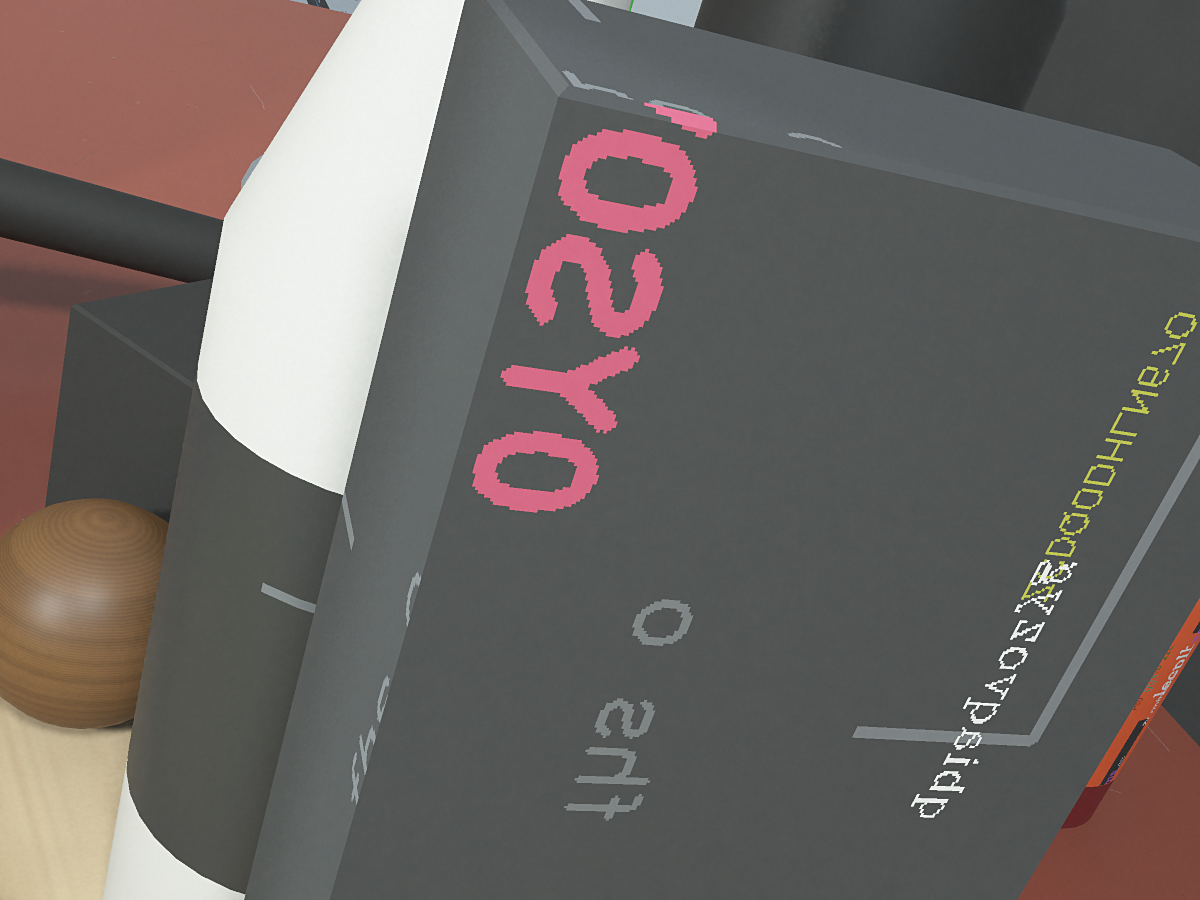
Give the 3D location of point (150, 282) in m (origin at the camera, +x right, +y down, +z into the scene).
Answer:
(-0.157, -0.059, 0.485)

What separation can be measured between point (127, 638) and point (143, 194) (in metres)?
0.325

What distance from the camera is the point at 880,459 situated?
12.6cm

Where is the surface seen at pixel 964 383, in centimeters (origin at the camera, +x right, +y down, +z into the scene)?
(3.3, -0.6, 12.4)

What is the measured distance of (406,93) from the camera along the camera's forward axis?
0.169m

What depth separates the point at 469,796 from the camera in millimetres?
135

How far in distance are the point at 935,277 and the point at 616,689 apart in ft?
0.160

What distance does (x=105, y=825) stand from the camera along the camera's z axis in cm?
27.1

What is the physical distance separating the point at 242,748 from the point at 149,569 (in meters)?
0.081

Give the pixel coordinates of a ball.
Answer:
(78, 610)

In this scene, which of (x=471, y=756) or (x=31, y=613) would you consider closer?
(x=471, y=756)

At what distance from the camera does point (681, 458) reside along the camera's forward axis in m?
0.120

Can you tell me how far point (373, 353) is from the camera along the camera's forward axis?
0.568 ft

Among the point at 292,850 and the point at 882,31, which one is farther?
the point at 882,31

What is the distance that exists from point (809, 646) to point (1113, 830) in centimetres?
27.5

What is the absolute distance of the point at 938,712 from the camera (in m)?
0.147

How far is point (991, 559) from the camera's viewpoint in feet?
0.449
